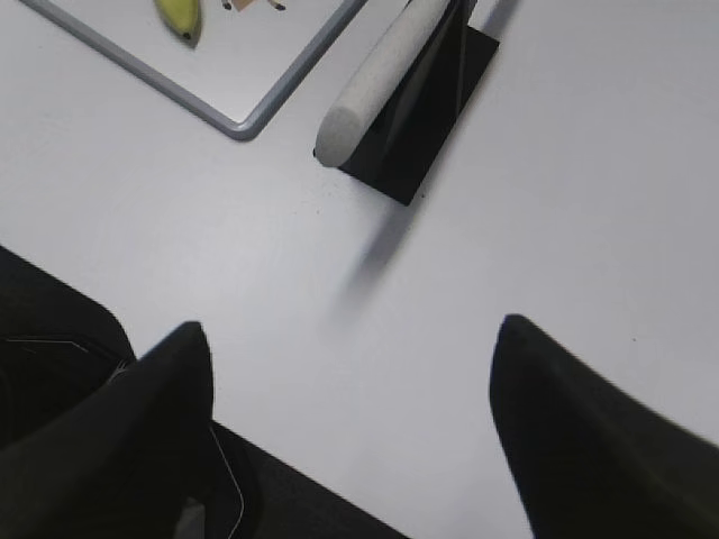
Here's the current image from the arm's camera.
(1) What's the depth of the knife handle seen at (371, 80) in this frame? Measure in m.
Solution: Its depth is about 0.244 m.
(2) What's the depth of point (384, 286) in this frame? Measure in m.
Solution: Its depth is about 0.371 m.
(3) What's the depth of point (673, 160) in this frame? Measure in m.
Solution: Its depth is about 0.419 m.
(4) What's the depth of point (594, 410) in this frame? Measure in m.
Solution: Its depth is about 0.082 m.
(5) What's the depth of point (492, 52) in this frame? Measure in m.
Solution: Its depth is about 0.425 m.
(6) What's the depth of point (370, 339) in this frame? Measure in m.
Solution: Its depth is about 0.360 m.
